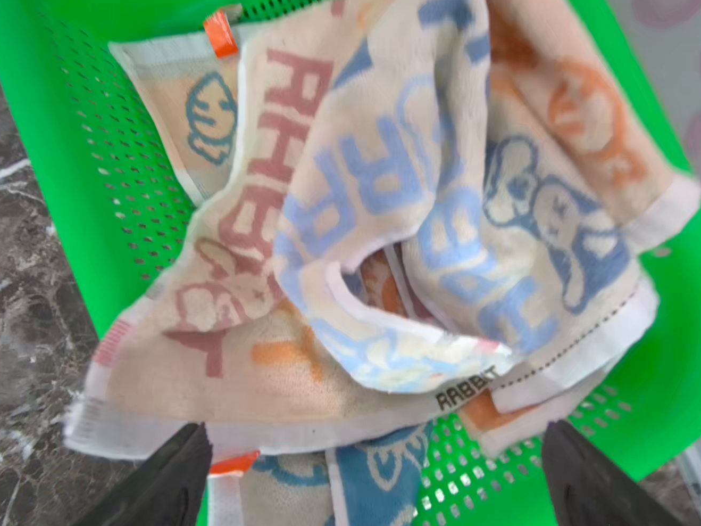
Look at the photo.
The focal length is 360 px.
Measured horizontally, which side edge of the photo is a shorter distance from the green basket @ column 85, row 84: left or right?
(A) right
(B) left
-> B
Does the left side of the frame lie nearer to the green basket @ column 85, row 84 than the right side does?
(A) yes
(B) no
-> A
